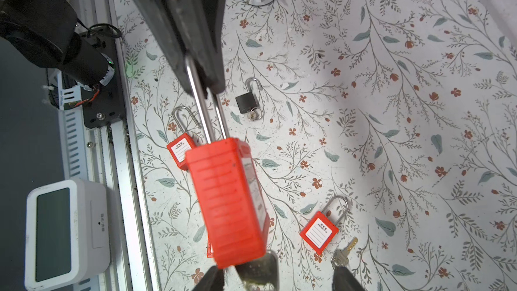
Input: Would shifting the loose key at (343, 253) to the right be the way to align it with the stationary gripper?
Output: No.
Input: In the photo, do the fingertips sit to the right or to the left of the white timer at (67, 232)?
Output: Right.
